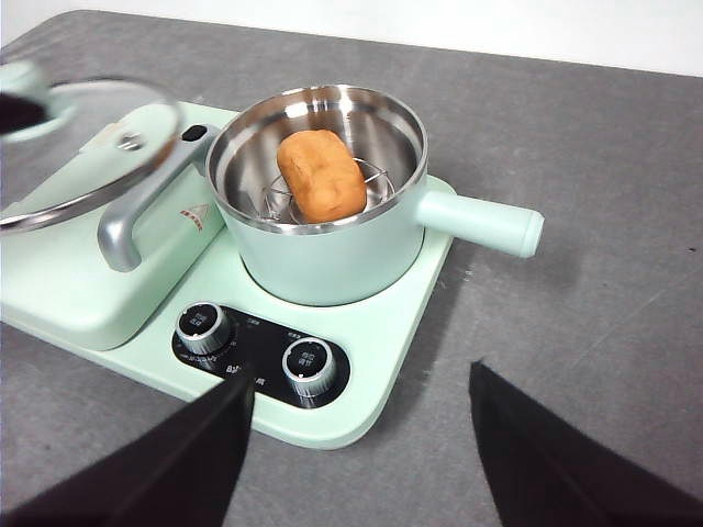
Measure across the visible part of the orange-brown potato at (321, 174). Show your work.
Actual span ~ 5.0 cm
Endpoints: (290, 190), (353, 159)
Span in pixels = sqrt((353 - 290)**2 + (190 - 159)**2) = 70 px
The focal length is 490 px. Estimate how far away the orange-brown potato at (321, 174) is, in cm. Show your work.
Depth = focal length * actual span / span in pixels = 490 * 5.0 / 70 = 35.0 cm
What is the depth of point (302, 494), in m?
0.338
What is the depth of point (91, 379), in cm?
41.0
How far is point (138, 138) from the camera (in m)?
0.471
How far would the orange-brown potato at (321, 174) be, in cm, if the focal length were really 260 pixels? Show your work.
Depth = focal length * actual span / span in pixels = 260 * 5.0 / 70 = 18.6 cm
